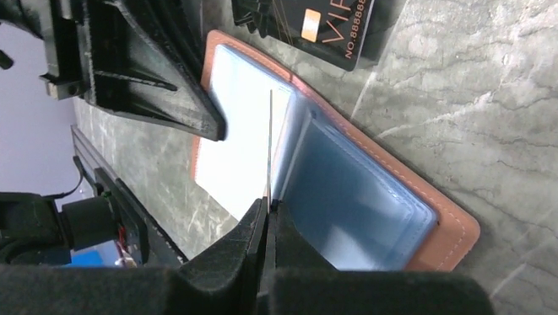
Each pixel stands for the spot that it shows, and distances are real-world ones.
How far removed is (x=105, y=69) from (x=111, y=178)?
341mm

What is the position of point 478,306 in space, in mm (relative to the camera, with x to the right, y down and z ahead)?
(17, 13, 31)

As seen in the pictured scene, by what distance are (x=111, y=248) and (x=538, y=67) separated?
0.609 metres

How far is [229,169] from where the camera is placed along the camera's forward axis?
0.686 ft

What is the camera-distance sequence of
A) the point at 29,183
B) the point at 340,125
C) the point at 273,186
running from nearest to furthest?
the point at 340,125 < the point at 273,186 < the point at 29,183

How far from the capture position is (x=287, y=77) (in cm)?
16.9

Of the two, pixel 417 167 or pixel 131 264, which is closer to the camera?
pixel 417 167

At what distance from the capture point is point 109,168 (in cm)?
52.0

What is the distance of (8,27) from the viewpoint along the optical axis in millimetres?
583

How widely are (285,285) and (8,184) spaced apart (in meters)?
0.801

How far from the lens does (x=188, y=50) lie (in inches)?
8.26

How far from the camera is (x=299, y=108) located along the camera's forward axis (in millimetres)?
160

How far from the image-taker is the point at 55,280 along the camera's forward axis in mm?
33

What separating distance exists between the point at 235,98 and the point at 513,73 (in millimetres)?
128

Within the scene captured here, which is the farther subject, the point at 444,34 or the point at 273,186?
the point at 273,186

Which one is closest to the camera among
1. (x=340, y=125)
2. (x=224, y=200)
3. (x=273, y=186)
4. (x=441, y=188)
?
(x=441, y=188)

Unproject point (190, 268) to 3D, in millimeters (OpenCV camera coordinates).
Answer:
(-19, 24, 78)

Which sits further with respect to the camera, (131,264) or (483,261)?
(131,264)

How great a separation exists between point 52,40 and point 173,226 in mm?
199

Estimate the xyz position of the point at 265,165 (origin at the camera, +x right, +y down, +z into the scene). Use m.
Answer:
(-0.007, 0.004, 0.186)

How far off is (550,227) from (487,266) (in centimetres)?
2.4

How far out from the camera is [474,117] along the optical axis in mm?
108

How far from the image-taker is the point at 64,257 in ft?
1.421
